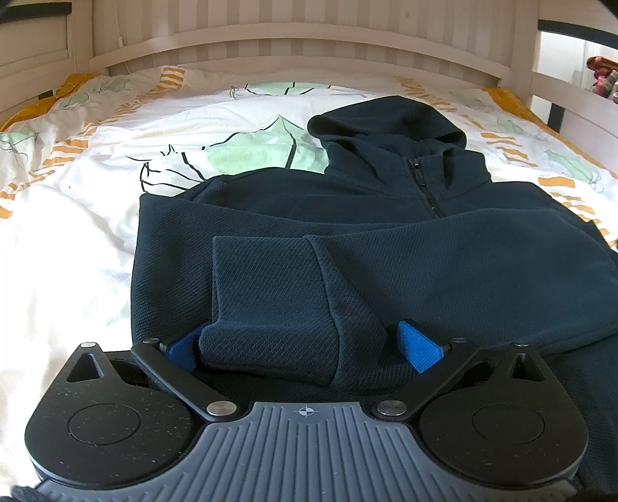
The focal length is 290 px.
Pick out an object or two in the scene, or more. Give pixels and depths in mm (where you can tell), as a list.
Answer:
- side rail [571,107]
- slatted wooden headboard [294,39]: 832 mm
- dark navy zip hoodie [424,263]: 156 mm
- cuff [269,302]: 127 mm

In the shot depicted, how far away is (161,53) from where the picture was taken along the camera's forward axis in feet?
2.602

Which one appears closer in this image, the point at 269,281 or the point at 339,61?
the point at 269,281

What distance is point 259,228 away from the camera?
17.8 cm

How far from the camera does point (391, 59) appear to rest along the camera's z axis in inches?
34.66

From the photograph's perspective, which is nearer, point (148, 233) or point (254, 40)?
point (148, 233)

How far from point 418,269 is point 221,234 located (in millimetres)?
117

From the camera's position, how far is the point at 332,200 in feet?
0.717

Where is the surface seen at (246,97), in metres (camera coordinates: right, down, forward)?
(-0.140, -0.379, 0.593)

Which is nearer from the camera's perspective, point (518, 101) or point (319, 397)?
point (319, 397)

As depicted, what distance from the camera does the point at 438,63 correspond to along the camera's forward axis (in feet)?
2.860

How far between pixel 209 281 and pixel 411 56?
117.5cm

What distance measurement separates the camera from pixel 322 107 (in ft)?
1.474

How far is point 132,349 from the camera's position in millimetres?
82

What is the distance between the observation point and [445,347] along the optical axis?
0.295 feet

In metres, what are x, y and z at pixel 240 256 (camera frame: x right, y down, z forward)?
(-0.033, 0.000, 0.144)

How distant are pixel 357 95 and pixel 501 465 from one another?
0.671 metres

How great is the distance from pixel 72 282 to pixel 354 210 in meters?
0.207
